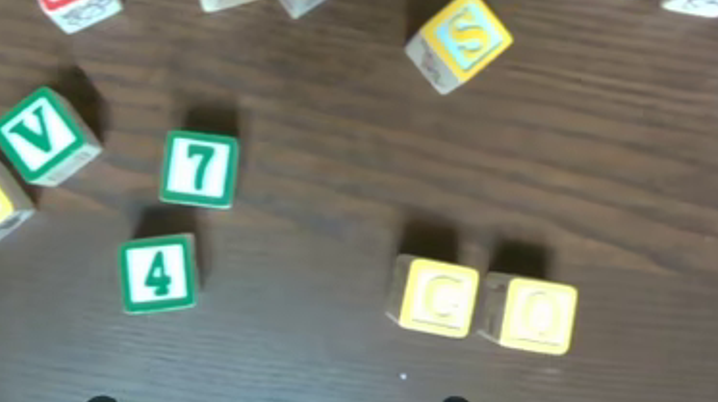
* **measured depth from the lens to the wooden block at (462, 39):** 27 centimetres.
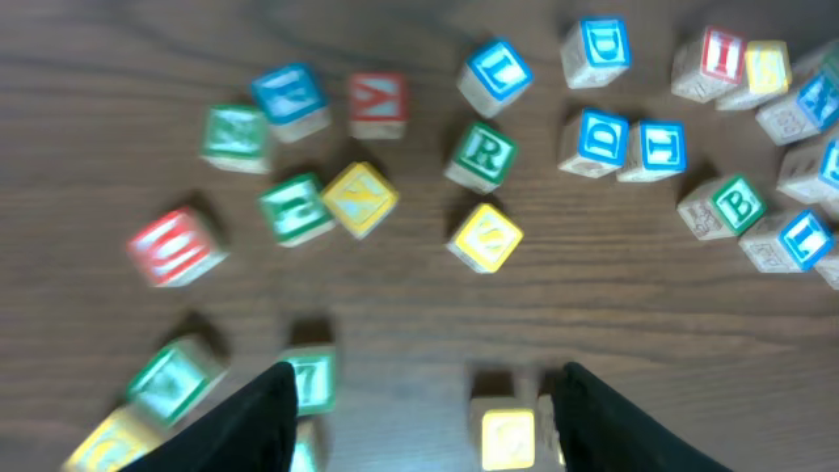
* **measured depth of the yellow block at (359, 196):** 24 centimetres.
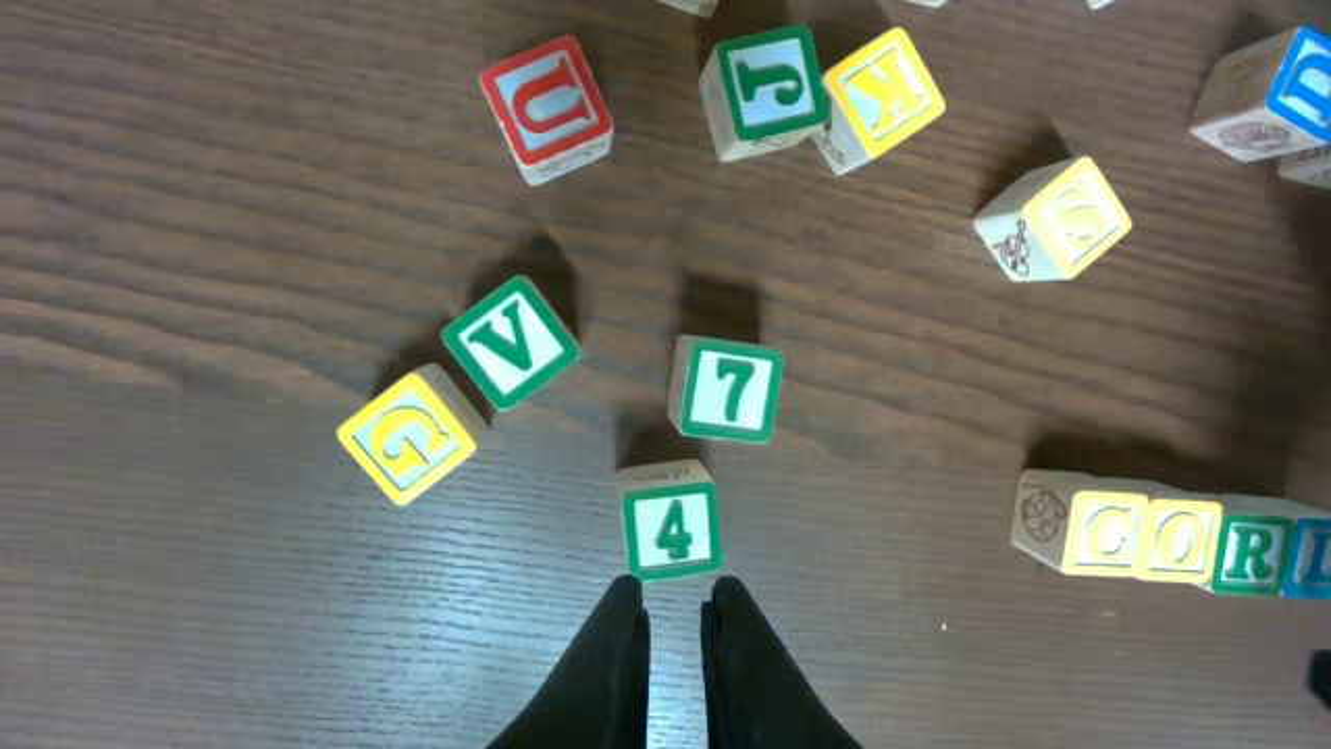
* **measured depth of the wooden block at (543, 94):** 19 centimetres.
